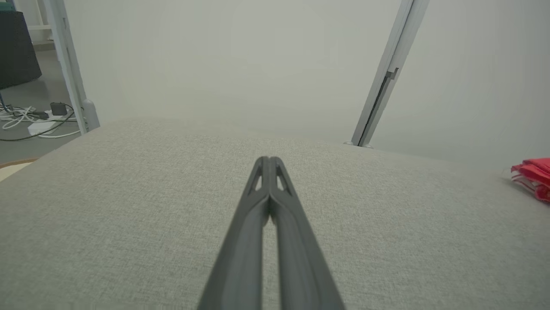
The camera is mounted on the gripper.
the spot at x=329, y=57 depth (from camera): 63.8 centimeters
spatial distance the spot at x=380, y=78 to the spot at x=387, y=282: 61.7 centimeters
farthest of the spot at x=380, y=78 and the spot at x=387, y=282: the spot at x=380, y=78
front-most of the spot at x=388, y=38, the spot at x=502, y=276: the spot at x=502, y=276
distance from camera to the spot at x=249, y=158: 34.4 centimeters
